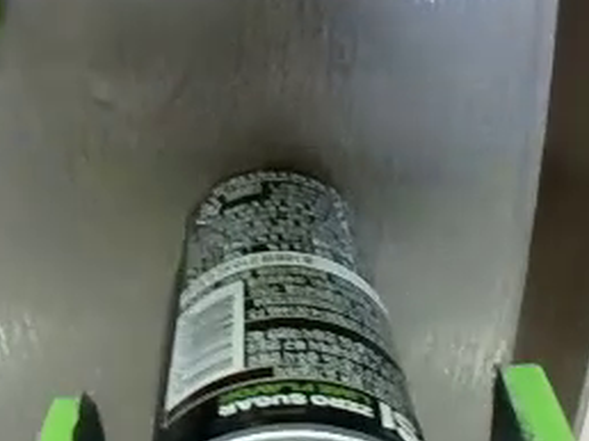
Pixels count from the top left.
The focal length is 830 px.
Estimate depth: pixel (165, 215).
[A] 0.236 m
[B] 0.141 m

[A]

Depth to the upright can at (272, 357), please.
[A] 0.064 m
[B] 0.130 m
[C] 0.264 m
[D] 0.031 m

[B]

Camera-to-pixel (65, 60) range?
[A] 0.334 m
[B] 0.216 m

[B]

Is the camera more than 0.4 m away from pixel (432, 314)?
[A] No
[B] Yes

[A]

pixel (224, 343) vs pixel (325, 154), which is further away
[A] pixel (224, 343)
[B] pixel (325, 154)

[B]

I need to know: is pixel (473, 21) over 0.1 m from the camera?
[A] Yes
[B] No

[A]

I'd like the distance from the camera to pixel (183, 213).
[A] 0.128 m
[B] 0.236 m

[B]

